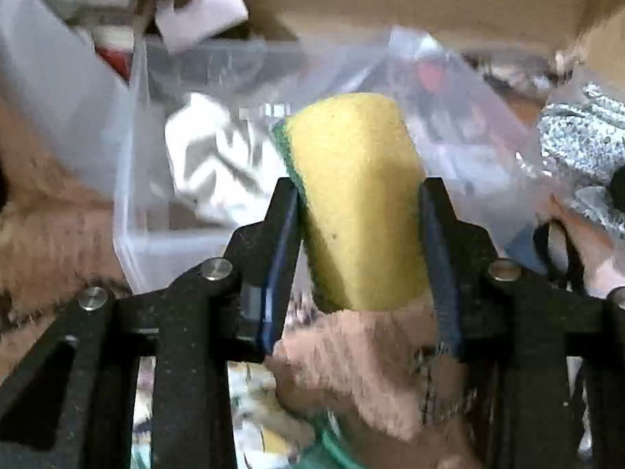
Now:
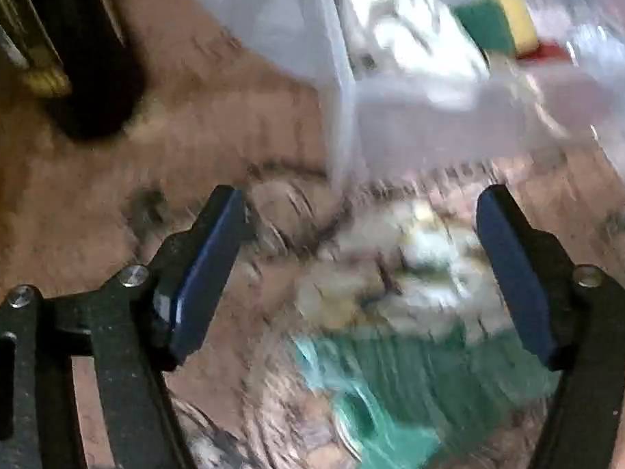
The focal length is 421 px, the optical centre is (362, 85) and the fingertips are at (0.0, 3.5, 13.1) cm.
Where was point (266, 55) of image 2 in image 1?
[89, 182]
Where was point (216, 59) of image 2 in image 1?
[52, 180]
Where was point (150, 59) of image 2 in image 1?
[4, 169]
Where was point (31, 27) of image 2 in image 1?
out of view
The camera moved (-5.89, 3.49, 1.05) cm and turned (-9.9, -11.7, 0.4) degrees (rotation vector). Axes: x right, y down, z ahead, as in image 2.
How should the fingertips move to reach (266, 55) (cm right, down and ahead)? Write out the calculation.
In image 1: (89, 182)
Lens distortion: too large to triangulate
Estimated depth ≈ 27.3 cm
Right of the camera = (x − centre x) × depth ÷ focal length = (266 − 362) × 27.3 ÷ 421 = -6.2 cm
Down from the camera = (y − centre y) × depth ÷ focal length = (55 − 85) × 27.3 ÷ 421 = -1.9 cm
From the fingertips = (right, down, depth) − fingertips = (-6.2, -1.9, 27.3) − (0.0, 3.5, 13.1) = (-6.2, -5.4, 14.2) cm
Between the fingers? no
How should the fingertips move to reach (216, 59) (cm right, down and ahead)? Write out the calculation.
In image 1: (52, 180)
Lens distortion: too large to triangulate
Estimated depth ≈ 22.9 cm
Right of the camera ≈ -8.3 cm
Down from the camera ≈ -1.5 cm
From the fingertips = (right, down, depth) − fingertips = (-8.3, -1.5, 22.9) − (0.0, 3.5, 13.1) = (-8.3, -5.0, 9.8) cm
Between the fingers? no
